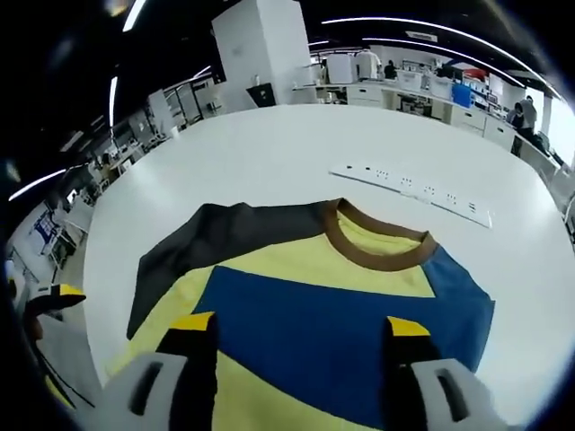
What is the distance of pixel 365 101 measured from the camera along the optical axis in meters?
1.57

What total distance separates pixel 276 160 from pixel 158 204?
0.31 metres

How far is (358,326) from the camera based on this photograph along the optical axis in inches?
5.62

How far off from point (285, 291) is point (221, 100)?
3434 mm

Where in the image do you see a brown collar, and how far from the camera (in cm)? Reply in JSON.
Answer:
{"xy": [376, 249], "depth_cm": 19.3}

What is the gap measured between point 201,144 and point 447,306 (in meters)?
0.88

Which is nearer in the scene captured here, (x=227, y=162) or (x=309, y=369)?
(x=309, y=369)

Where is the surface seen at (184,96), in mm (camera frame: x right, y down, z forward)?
(-3491, -4153, 4020)

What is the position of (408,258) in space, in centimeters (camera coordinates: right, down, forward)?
(11.9, 3.1, 17.6)

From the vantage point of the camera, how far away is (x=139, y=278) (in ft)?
0.71

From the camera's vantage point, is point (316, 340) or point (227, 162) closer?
point (316, 340)

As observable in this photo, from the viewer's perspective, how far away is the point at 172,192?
1.307 ft

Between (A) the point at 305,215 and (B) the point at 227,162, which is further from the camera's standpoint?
(B) the point at 227,162

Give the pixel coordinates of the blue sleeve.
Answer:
(465, 316)

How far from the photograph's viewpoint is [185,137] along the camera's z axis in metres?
0.93

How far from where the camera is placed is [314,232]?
0.740ft

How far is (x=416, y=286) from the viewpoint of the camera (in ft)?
0.51

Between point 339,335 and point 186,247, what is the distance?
22.7 cm

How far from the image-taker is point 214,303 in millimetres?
179
